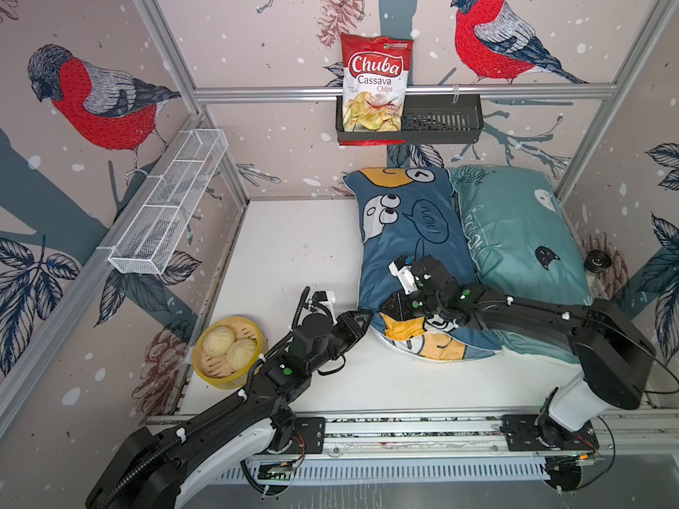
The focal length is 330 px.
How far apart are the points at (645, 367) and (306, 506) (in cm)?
67.2
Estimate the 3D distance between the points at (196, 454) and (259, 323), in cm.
47.3
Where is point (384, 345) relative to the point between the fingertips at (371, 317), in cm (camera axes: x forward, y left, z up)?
2.2, -3.3, -7.7
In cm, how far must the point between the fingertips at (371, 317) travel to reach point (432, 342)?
18.3
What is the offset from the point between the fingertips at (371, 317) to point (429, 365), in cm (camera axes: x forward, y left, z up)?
4.0, -14.7, -13.5
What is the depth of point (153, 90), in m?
0.82
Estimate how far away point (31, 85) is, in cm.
54.5
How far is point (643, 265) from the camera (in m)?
0.87
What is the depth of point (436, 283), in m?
0.66
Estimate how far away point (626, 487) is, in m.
0.69
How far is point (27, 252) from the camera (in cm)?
53.2
